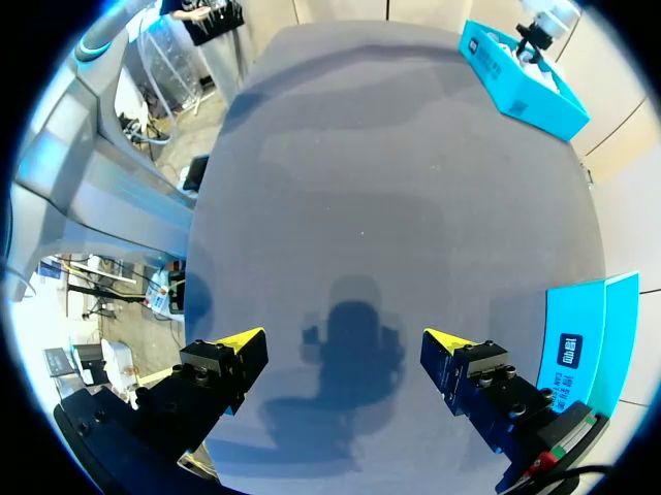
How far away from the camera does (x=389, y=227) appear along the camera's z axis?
0.987 feet

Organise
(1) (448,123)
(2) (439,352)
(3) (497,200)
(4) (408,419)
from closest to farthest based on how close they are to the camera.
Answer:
(2) (439,352), (4) (408,419), (3) (497,200), (1) (448,123)

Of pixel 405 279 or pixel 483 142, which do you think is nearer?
pixel 405 279

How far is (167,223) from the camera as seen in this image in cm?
51.5

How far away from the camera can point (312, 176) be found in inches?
12.74

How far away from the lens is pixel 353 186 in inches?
12.44

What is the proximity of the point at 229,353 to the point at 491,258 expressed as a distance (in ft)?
1.13

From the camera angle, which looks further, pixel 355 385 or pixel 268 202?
pixel 268 202

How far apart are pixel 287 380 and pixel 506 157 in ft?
1.81

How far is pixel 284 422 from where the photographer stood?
255 mm

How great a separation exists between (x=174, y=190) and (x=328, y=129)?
1.966 ft

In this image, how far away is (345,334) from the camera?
27.8cm

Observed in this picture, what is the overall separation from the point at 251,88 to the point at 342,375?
641mm

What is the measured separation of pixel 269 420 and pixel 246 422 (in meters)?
0.05

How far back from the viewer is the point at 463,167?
1.022 feet

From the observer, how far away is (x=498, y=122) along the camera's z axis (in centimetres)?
32.9

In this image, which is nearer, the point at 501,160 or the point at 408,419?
the point at 408,419

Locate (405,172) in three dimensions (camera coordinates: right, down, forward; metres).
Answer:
(0.094, -0.127, 0.315)

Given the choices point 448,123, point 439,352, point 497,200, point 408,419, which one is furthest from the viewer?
point 448,123

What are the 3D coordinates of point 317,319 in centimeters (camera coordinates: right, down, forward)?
(-3.7, 8.9, 28.4)

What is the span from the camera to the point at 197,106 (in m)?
1.44

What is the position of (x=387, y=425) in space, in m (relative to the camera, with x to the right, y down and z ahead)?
(0.064, 0.258, 0.246)

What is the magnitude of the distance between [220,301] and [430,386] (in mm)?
342
